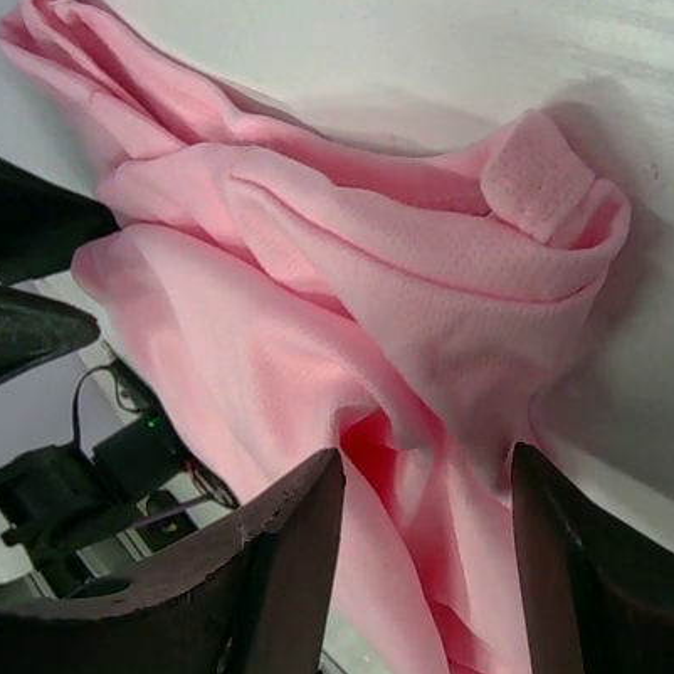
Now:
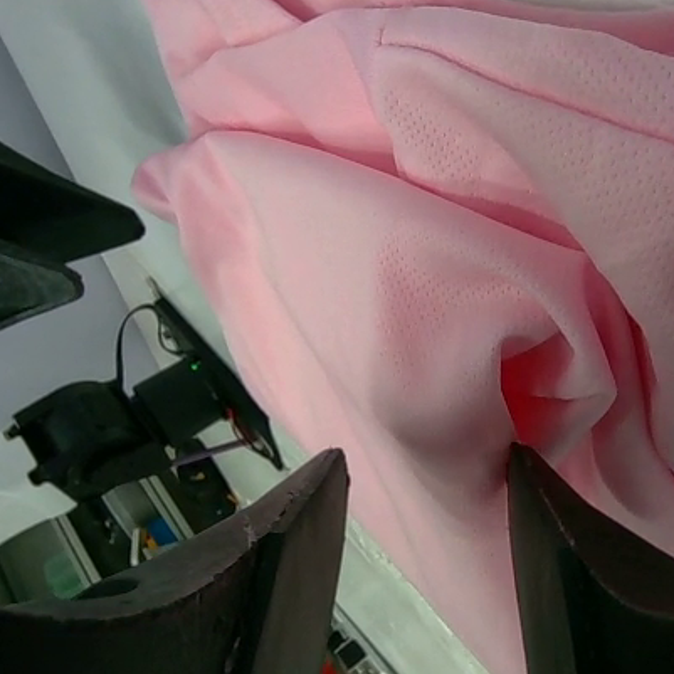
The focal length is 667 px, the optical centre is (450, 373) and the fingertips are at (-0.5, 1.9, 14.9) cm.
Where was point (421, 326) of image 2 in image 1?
[286, 397]
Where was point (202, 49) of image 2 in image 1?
[112, 160]
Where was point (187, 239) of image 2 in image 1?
[121, 312]
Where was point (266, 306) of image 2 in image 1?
[191, 374]
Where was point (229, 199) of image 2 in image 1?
[150, 280]
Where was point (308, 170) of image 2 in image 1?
[198, 267]
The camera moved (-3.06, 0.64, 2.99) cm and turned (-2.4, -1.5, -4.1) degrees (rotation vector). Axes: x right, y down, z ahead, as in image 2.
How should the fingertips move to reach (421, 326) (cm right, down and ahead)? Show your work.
Match in image 1: (286, 397)
Lens distortion: small
Corrected for the turn = (286, 397) rotated by (2.4, 1.5, 4.1) degrees = (304, 358)
Parallax in x = 304 - 421 = -117 px
Pixels from centre = 304 - 450 = -146 px
Depth = (focal length · move right - pixels from centre · move ahead) / parallax = (667 · (-3.06) - (-146) · 2.99) / (-117) = (-2041.02 - (-436.54)) / (-117) = -1604.48 / (-117) = 13.7 cm
Right of the camera = (x - centre x) · depth / focal length = (421 - 450) · 13.7 / 667 = -0.6 cm
Down from the camera = (y - centre y) · depth / focal length = (326 - 373) · 13.7 / 667 = -1.0 cm
Offset = (right, down, depth) - fingertips = (-0.6, -1.0, 13.7) - (-0.5, 1.9, 14.9) = (-0.1, -2.9, -1.2) cm
If I closed now, would that point be between the fingertips? no
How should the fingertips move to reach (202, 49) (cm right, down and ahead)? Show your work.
Match in image 1: (112, 160)
Lens distortion: small
Corrected for the turn = (112, 160) rotated by (2.4, 1.5, 4.1) degrees = (146, 108)
Parallax in y = 108 - 49 = 59 px
Pixels from centre = 108 - 373 = -265 px
Depth = (focal length · move down - pixels from centre · move ahead) / parallax = (667 · 0.64 - (-265) · 2.99) / 59 = (426.88 - (-792.35)) / 59 = 1219.23 / 59 = 20.7 cm
Right of the camera ≈ -7.8 cm
Down from the camera ≈ -10.2 cm
Offset = (right, down, depth) - fingertips = (-7.8, -10.2, 20.7) - (-0.5, 1.9, 14.9) = (-7.3, -12.1, 5.8) cm
If I closed now, would that point be between the fingertips? no
